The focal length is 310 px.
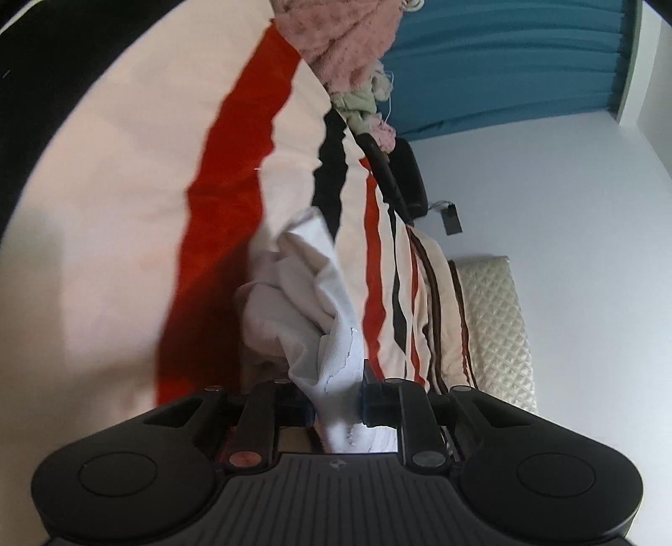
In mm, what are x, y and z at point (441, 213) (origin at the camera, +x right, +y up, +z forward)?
(589, 463, 1692)

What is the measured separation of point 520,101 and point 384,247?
173.1cm

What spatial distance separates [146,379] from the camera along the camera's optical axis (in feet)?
0.499

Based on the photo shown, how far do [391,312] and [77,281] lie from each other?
0.660 meters

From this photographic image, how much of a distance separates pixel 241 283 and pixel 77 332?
0.528 ft

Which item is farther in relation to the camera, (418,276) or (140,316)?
(418,276)

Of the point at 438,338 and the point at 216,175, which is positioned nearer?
the point at 216,175

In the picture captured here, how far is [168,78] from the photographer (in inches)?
6.60

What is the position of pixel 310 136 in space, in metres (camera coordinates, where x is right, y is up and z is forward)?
(-0.046, 0.257, 0.467)

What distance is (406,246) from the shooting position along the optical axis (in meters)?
0.998

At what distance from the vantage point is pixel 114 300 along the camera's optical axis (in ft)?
0.452

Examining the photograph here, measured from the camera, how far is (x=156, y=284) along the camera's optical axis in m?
0.172

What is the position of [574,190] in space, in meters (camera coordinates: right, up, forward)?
(1.388, 0.610, 1.389)

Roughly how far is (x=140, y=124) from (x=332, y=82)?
101.2 centimetres

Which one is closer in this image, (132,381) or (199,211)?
(132,381)

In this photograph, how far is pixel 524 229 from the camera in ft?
4.856

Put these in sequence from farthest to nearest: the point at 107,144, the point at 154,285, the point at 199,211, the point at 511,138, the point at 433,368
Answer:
the point at 511,138 > the point at 433,368 > the point at 199,211 > the point at 154,285 > the point at 107,144

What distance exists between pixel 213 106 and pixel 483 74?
1853 mm

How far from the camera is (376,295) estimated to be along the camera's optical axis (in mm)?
646

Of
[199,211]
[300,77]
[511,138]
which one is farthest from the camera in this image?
[511,138]

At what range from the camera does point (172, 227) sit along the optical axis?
0.189m

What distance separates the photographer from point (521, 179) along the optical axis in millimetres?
1556

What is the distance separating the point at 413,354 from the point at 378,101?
1284 mm
